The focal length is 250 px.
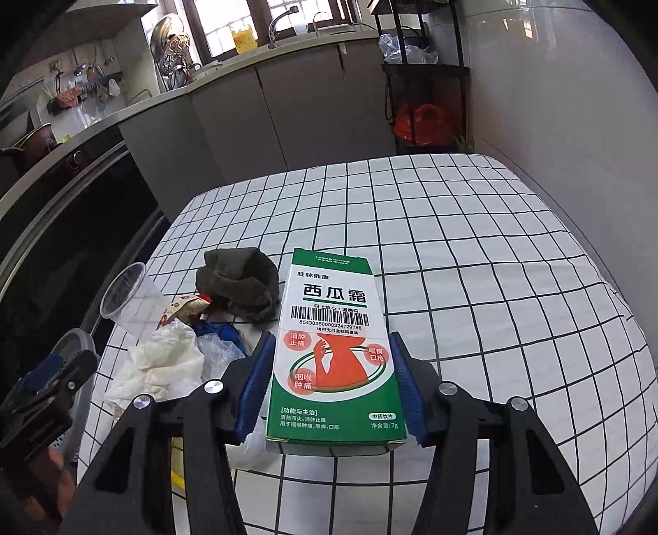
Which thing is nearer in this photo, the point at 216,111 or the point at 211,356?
the point at 211,356

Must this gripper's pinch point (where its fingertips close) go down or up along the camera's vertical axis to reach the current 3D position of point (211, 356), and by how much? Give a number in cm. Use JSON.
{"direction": "down", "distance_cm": 2.5}

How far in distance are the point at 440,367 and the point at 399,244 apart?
0.15 metres

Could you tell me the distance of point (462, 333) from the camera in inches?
7.46

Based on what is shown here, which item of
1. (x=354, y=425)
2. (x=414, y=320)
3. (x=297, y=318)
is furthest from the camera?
(x=414, y=320)

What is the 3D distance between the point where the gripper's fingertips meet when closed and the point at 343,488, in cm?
10.6

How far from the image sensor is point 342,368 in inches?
3.79

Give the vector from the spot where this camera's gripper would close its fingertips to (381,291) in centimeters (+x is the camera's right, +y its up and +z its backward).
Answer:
(4.8, 2.6, -10.8)

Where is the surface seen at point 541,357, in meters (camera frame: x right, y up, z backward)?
(0.179, -0.065, -0.152)

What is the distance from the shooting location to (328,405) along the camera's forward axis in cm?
8.4

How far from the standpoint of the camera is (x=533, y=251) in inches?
8.84

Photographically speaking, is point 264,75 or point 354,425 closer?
point 354,425

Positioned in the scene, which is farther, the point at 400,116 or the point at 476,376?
the point at 400,116

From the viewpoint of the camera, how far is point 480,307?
0.20m

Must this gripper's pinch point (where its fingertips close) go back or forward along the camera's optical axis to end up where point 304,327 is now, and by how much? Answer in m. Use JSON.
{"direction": "back", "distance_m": 0.019}

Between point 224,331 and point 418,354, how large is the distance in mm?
165

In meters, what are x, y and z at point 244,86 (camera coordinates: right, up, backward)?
(-0.378, 0.857, -0.823)

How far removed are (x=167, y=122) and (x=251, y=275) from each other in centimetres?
100.6

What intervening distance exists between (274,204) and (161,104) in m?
0.87

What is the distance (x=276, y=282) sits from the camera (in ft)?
0.81

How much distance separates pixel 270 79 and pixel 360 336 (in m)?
1.16

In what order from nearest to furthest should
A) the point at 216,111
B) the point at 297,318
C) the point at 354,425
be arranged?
the point at 354,425
the point at 297,318
the point at 216,111

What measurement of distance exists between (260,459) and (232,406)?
0.415ft

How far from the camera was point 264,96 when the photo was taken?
867mm

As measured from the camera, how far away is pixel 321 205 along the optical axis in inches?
14.20

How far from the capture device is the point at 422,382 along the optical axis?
3.15 inches

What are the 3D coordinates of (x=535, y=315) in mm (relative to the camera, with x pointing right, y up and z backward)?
(191, -33, -177)
